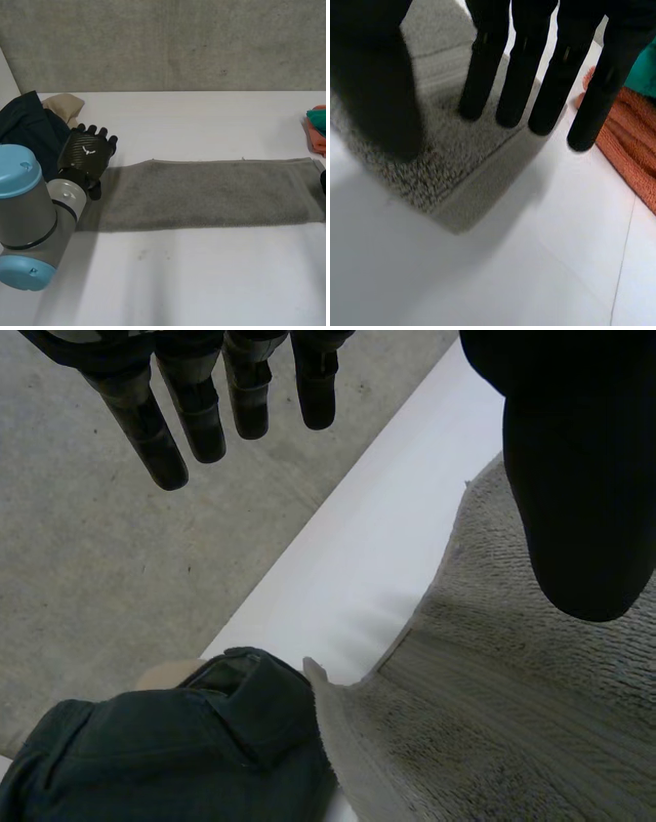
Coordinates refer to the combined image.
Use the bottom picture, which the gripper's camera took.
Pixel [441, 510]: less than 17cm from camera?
no
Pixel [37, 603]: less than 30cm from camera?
no
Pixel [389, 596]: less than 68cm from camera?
yes
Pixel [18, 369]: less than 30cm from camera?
no
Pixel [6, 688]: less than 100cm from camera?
yes
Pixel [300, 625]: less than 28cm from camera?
no
